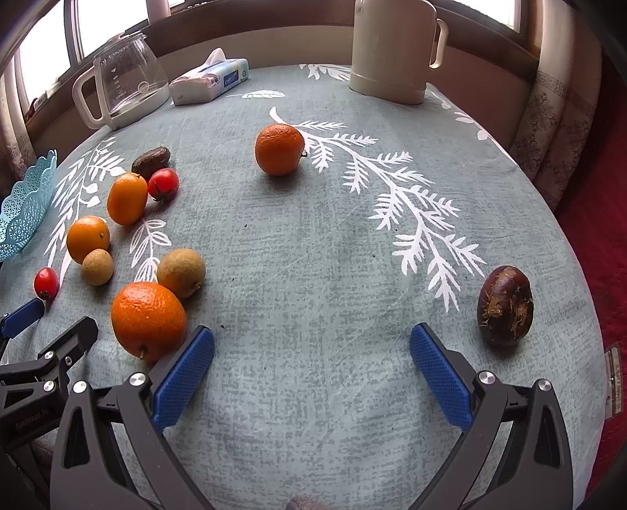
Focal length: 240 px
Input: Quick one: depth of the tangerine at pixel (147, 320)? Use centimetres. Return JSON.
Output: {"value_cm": 8.3}
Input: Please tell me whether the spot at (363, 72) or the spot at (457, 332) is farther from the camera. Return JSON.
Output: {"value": "spot at (363, 72)"}
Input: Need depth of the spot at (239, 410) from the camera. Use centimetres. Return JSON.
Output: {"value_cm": 8.8}
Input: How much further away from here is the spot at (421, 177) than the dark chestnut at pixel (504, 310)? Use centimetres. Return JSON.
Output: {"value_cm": 8.6}
